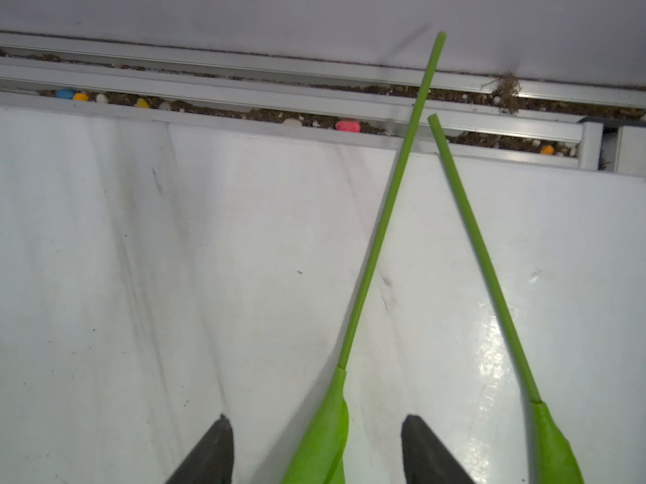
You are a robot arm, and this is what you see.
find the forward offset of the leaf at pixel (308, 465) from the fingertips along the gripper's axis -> approx. 1 in
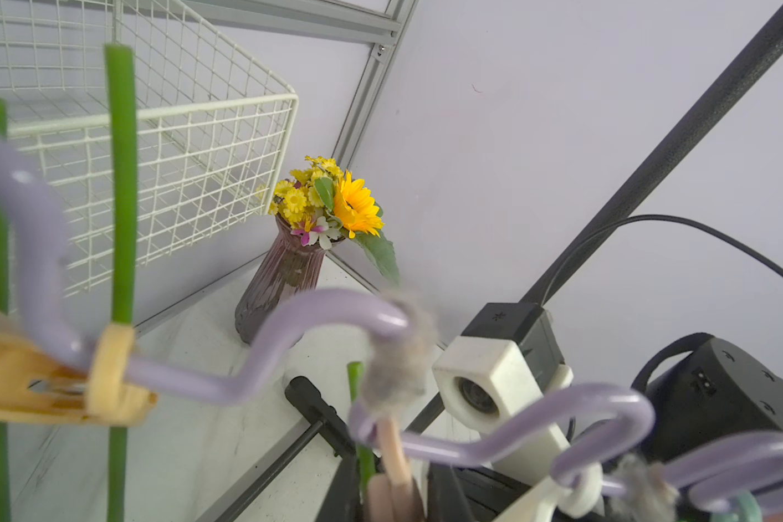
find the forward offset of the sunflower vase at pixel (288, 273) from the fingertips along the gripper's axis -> approx. 14 in
